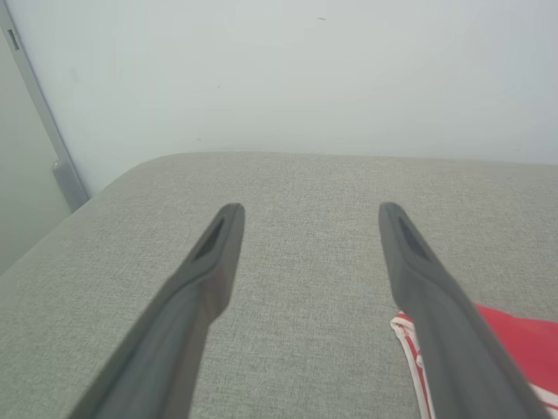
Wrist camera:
Q: For pixel (40,79) and pixel (93,318), how much farther from the camera is the first? Reply in plain English.
A: It's 0.480 m deeper.
Q: Tell me the distance from the camera to pixel (44,299). Reply in plain English.
A: Around 0.324 m.
Q: Which one is closer up, pixel (127,165) or pixel (395,334)? Reply in plain English.
A: Pixel (395,334), I think.
Q: Estimate the distance from the camera to pixel (10,28). Reply in plain English.
A: The camera is 0.701 m from pixel (10,28).
Q: How far into the scene is pixel (189,49), counting from the camera? Reply in plain English.
A: It's roughly 0.646 m from the lens.
